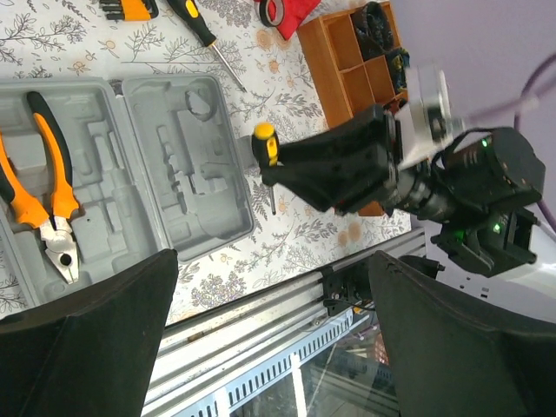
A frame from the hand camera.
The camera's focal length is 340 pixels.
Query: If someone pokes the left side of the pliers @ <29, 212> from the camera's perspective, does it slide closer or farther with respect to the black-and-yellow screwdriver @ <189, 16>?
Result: closer
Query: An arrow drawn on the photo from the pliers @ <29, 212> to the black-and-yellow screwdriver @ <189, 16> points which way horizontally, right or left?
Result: right
